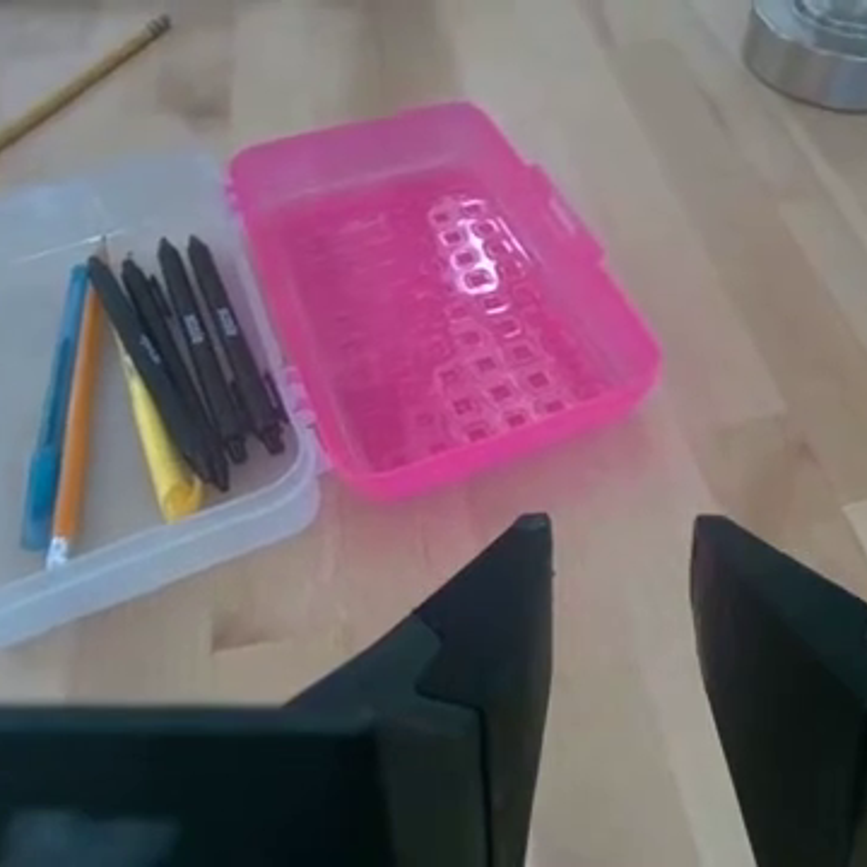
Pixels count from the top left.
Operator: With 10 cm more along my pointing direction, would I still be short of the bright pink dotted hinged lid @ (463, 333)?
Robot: yep
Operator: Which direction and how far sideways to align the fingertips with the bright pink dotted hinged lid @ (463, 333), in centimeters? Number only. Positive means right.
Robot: -4.9
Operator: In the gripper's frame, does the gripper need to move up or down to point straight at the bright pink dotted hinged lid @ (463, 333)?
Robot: down
